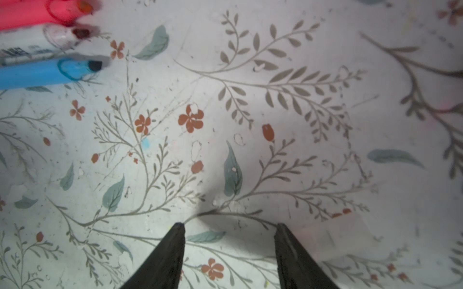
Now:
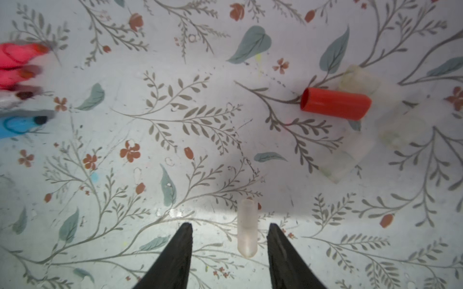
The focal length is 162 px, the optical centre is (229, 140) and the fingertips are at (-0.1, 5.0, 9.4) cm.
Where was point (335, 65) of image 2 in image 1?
out of view
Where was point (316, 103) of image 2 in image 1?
out of view
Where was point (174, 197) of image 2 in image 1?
[239, 186]
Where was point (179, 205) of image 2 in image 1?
[243, 198]
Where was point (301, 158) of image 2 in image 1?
[453, 169]
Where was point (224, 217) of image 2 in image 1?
[303, 228]
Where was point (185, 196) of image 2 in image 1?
[253, 188]
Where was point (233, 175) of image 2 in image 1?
[328, 173]
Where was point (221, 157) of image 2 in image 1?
[315, 145]
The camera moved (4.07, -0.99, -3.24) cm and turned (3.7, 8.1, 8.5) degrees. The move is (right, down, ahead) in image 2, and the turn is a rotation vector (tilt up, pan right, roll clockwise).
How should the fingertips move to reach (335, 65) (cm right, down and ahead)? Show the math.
Match in image 1: out of view, so can't triangulate
Depth by eye ≈ 11.7 cm
Right of the camera ≈ 7.7 cm
Down from the camera ≈ -5.1 cm
Offset = (right, down, depth) - fingertips = (7.7, -5.1, 11.7) - (-0.1, 5.0, 9.4) = (7.8, -10.1, 2.3) cm
If I closed now, would that point be between the fingertips? no
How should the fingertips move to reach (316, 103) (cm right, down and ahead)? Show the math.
Match in image 1: out of view, so can't triangulate
Depth by eye ≈ 10.6 cm
Right of the camera = (x - centre x) × depth / focal length = (316 - 229) × 10.6 / 162 = 5.7 cm
Down from the camera = (y - centre y) × depth / focal length = (103 - 140) × 10.6 / 162 = -2.4 cm
Offset = (right, down, depth) - fingertips = (5.7, -2.4, 10.6) - (-0.1, 5.0, 9.4) = (5.8, -7.4, 1.2) cm
If I closed now, would that point be between the fingertips? no
